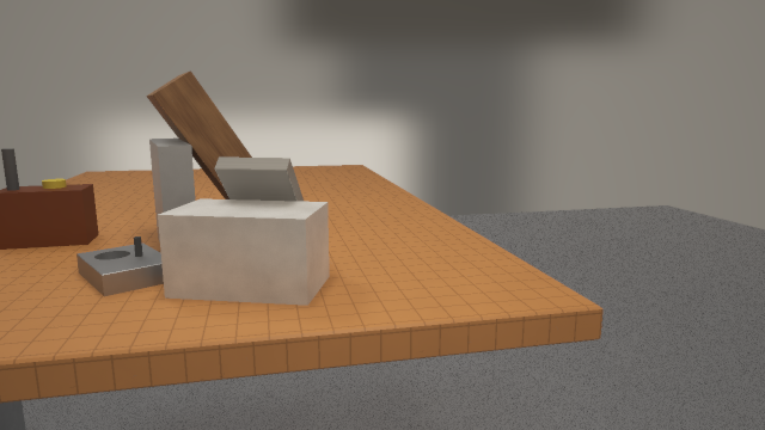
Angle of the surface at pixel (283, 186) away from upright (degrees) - 41°
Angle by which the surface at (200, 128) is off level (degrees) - 90°
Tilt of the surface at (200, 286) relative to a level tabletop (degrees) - 90°
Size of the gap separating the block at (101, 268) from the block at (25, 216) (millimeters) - 116 mm
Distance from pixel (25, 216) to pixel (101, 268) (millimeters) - 214 mm
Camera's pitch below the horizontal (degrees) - 12°
